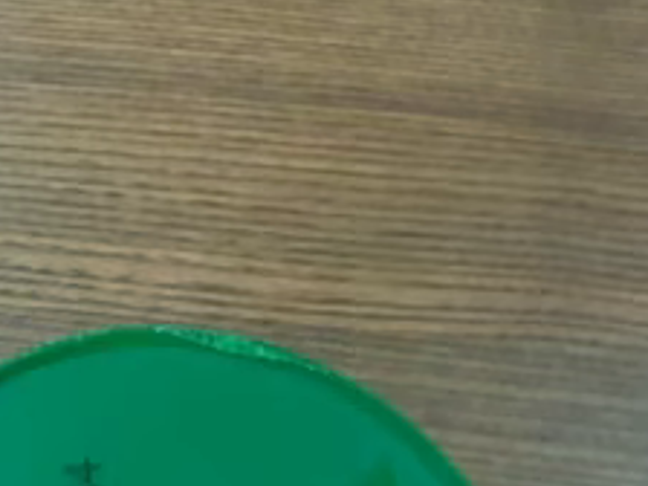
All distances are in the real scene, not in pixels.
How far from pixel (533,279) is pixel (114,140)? roughly 4 in
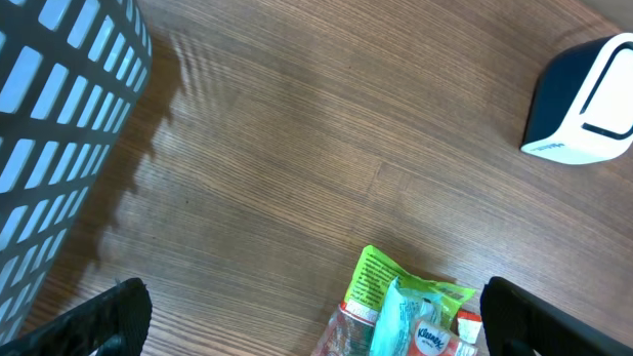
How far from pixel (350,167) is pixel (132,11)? roughly 9 in
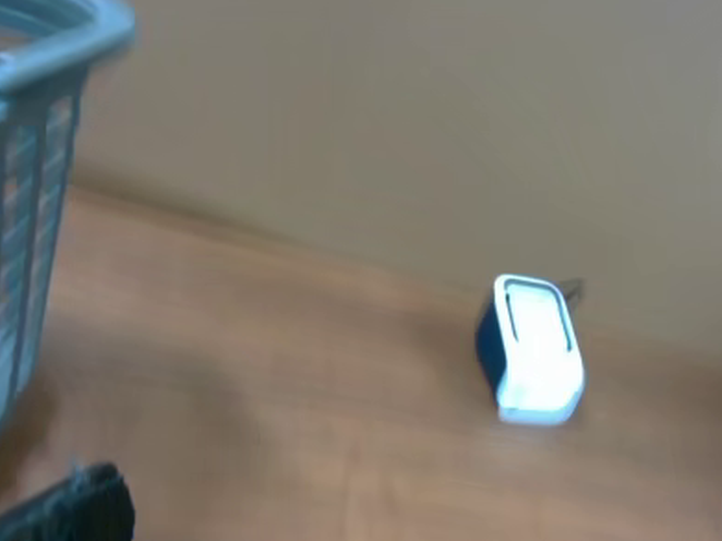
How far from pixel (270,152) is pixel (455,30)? roughly 9 in
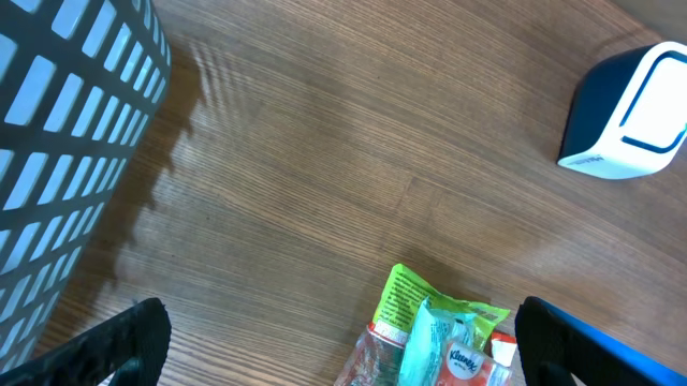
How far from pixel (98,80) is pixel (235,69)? roughly 6 in
